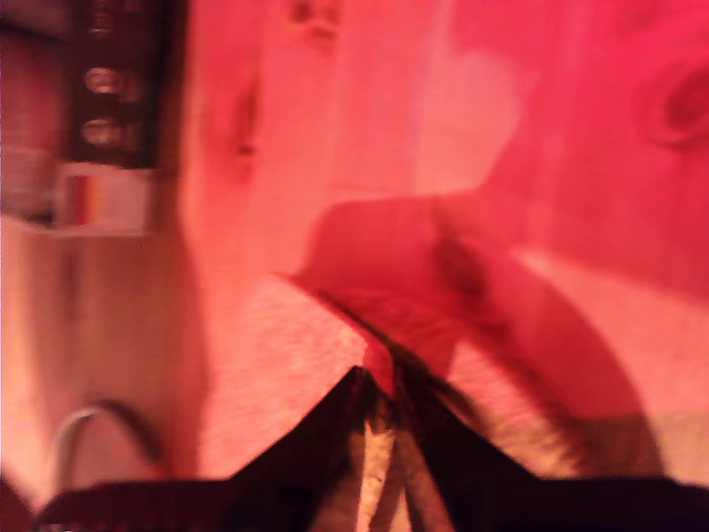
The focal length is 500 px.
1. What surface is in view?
Wood with visible knots
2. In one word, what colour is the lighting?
Red
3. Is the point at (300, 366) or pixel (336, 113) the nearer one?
The point at (300, 366), I think.
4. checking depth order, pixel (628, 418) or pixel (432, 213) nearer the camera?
Going with pixel (628, 418).
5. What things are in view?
Dark box with a pale label, curved metallic loop, speckled tan object, gripper jaws
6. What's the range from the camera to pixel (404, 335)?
I'd say 16.1 centimetres.
